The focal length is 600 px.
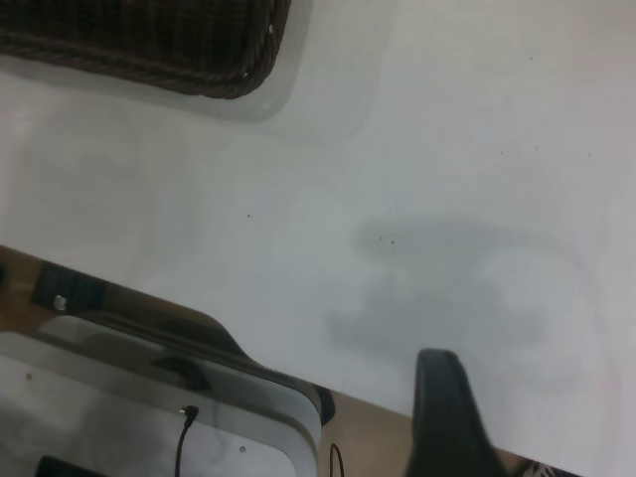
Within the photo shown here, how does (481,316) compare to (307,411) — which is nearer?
(481,316)

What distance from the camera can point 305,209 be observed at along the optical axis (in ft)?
1.573

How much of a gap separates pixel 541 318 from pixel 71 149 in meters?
0.394

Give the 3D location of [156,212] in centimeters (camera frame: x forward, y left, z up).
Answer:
(48.6, 12.5, 2.5)

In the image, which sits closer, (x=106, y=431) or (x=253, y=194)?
(x=253, y=194)

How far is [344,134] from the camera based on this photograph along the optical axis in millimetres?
477

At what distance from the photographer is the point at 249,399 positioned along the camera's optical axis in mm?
985

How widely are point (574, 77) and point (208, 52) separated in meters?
0.280

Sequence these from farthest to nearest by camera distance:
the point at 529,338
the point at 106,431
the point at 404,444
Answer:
the point at 404,444, the point at 106,431, the point at 529,338

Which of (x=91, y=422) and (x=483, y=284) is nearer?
(x=483, y=284)

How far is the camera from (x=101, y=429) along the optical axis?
0.816 m

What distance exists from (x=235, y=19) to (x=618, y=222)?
1.087ft

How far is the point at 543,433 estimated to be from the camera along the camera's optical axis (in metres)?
0.474

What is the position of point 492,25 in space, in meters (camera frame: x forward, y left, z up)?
(0.470, -0.139, 0.169)

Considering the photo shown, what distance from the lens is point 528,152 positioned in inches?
18.52

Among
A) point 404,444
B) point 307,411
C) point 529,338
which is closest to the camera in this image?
point 529,338

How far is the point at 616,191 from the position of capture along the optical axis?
1.535 ft

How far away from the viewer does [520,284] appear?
47.2cm

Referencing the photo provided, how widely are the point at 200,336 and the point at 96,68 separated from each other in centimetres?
89.3

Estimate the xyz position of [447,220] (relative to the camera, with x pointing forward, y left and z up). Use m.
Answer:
(0.474, -0.106, 0.018)

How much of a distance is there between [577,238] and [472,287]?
88 mm

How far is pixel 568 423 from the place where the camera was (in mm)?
472

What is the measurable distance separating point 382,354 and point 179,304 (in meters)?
0.167
